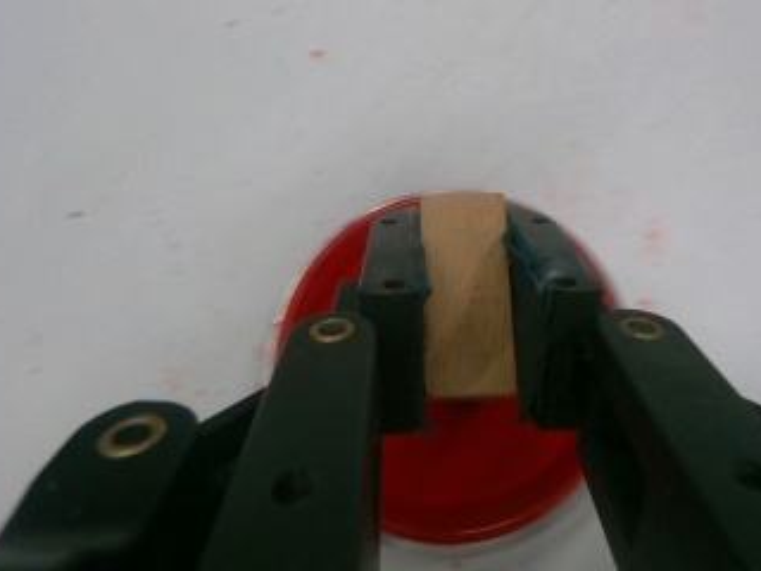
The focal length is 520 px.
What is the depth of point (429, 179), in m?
0.141
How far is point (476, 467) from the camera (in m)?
0.106
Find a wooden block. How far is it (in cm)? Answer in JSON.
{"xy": [469, 319], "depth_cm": 9.9}
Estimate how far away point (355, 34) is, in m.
0.157
